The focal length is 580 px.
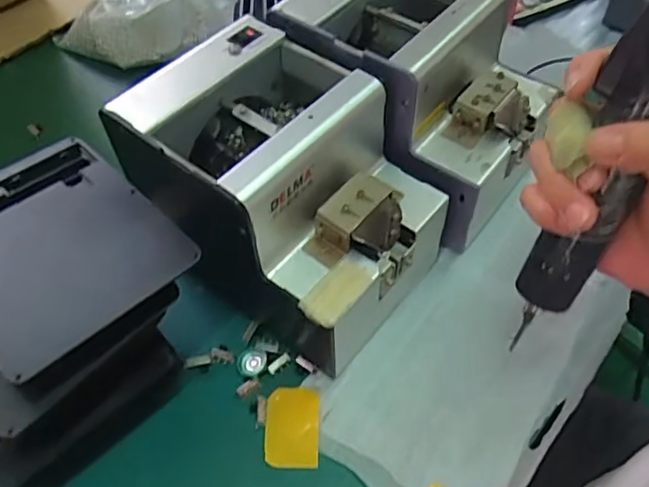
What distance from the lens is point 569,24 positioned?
593 millimetres

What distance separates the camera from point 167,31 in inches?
23.29

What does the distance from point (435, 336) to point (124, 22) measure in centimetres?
42.5

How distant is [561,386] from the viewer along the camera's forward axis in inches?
15.32

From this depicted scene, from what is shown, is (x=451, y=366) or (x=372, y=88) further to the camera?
(x=451, y=366)

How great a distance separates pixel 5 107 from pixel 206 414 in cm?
38.1

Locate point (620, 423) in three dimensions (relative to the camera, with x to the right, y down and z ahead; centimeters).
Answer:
(25.6, 15.5, 50.6)

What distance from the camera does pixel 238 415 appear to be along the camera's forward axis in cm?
38.8

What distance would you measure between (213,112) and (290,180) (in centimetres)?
8.5

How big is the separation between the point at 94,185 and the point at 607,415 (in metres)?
0.459

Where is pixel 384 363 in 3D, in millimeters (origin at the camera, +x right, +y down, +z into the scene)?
(41, 80, 395)

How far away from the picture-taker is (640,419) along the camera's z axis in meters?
0.505

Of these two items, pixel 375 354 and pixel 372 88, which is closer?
pixel 372 88

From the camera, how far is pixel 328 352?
395 millimetres

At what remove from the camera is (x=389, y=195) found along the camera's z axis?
35.8cm

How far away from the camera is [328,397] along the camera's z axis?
384 mm

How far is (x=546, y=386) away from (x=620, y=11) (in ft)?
1.367

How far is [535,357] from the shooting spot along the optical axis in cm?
40.9

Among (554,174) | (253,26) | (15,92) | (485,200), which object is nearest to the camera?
(554,174)

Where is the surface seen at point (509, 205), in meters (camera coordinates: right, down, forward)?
(0.140, -0.029, 0.438)

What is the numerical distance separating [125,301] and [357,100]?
0.177m

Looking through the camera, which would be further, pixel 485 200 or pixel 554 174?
pixel 485 200

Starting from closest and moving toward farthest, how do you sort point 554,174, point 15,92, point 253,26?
point 554,174, point 253,26, point 15,92
